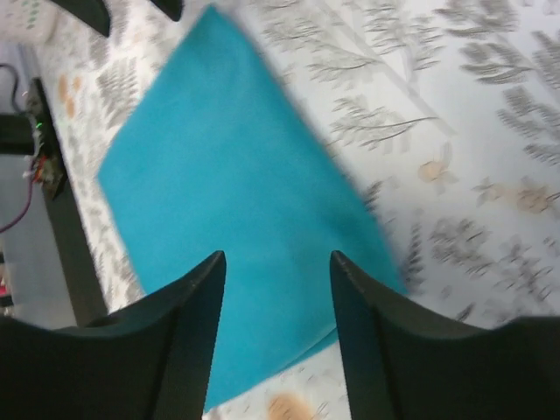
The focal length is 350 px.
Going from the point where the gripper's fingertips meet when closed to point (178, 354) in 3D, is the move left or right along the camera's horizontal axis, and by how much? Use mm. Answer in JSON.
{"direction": "left", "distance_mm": 22}

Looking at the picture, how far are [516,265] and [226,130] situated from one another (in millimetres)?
192

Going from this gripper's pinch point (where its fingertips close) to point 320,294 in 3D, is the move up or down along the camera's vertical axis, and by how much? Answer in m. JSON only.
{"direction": "down", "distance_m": 0.029}

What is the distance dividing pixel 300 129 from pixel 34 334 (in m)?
0.184

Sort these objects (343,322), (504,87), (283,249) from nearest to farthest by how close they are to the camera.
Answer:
(343,322)
(504,87)
(283,249)

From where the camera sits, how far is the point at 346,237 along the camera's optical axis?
19.2 cm

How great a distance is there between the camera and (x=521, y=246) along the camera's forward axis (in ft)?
0.456

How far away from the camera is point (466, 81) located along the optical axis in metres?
0.147

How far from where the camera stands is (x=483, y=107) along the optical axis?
0.473 ft

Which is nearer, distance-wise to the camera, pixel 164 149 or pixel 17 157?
pixel 164 149

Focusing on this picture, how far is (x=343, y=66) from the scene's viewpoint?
7.32 inches

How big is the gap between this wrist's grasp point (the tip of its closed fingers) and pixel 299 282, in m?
0.069

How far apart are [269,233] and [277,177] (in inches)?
1.46

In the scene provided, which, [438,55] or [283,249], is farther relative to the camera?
[283,249]

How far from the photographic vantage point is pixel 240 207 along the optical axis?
0.796 ft

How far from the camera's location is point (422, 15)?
0.517 feet

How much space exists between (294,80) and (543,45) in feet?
0.401

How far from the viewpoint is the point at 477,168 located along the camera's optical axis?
147 mm

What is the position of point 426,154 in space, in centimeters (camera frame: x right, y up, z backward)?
(6.9, 2.8, -16.1)

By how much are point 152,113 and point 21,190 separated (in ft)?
1.702

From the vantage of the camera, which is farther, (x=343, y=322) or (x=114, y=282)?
(x=114, y=282)

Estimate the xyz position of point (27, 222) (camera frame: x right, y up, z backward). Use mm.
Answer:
(-477, -17, -641)

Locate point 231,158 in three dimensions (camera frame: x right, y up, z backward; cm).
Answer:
(-3.5, 3.9, -24.6)

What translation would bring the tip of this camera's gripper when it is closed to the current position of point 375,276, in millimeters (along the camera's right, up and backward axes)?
(52, -14, -32)

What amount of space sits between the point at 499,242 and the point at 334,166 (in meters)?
0.088

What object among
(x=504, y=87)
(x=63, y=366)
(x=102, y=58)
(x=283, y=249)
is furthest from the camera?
(x=102, y=58)

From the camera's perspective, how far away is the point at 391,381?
0.064 metres
